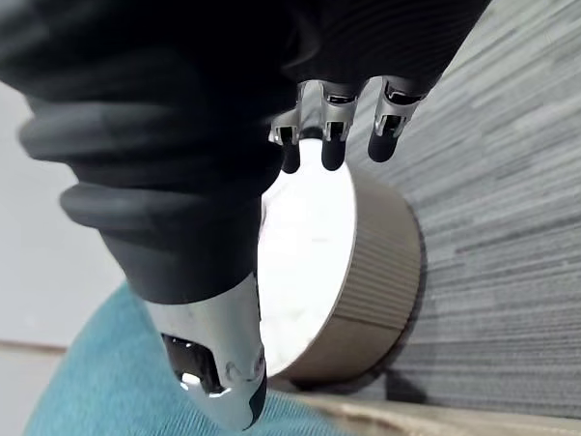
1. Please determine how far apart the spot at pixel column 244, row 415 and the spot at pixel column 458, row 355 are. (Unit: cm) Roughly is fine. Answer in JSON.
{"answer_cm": 64}
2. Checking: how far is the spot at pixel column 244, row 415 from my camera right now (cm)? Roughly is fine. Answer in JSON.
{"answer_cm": 8}
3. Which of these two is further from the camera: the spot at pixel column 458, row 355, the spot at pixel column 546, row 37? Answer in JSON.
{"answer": "spot at pixel column 546, row 37"}
